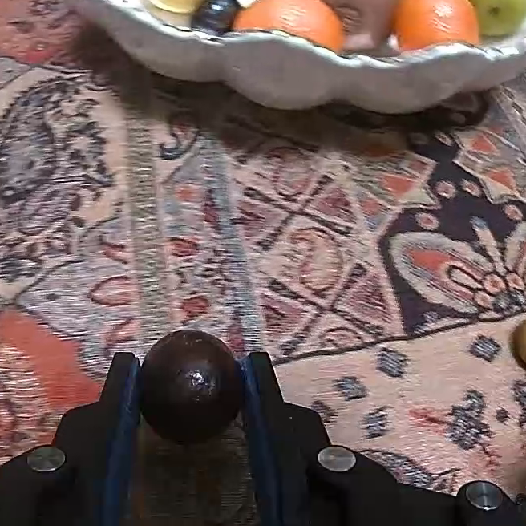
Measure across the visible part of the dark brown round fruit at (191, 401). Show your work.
Actual size ≈ 2.8 cm
Edges: (191, 329), (191, 443)
Size in the image = 443 - 329 = 114 px
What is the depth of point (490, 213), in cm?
18.6
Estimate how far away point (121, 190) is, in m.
0.20
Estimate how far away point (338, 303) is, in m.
0.17
